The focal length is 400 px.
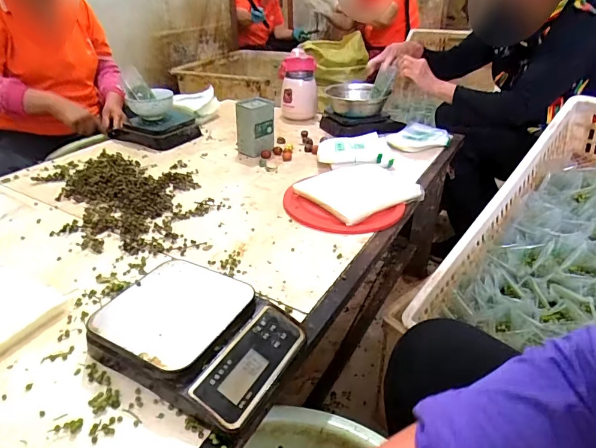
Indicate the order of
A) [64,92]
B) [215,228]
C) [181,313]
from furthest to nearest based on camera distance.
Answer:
1. [64,92]
2. [215,228]
3. [181,313]

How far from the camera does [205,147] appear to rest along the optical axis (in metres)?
1.073

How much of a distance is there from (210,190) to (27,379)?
1.541ft

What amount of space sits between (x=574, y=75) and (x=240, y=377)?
1.071 metres

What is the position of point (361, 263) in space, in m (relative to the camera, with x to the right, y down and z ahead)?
(0.098, 0.061, 0.625)

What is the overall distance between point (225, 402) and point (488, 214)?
608mm

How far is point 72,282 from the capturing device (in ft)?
1.919

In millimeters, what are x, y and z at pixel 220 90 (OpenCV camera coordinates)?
(-409, -708, 2137)

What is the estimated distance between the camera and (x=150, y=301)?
0.480 meters

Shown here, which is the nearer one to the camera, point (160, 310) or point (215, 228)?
point (160, 310)

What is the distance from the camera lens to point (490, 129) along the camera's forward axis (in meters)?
1.125

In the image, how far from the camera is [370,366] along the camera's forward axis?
1.010 m

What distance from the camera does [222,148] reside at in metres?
1.065

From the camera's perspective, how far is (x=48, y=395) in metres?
0.427

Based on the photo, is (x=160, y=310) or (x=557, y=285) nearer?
(x=160, y=310)

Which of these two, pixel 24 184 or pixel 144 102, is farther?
pixel 144 102

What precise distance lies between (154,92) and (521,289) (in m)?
1.014

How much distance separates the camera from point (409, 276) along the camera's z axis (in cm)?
129.6

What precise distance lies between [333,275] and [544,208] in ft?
1.566

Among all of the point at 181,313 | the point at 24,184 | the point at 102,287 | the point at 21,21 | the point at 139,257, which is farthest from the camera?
the point at 21,21

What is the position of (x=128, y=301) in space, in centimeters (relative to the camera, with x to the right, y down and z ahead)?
(-20.1, 9.2, 47.8)

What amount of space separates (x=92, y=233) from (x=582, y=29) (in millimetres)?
1129

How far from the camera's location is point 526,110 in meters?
1.056
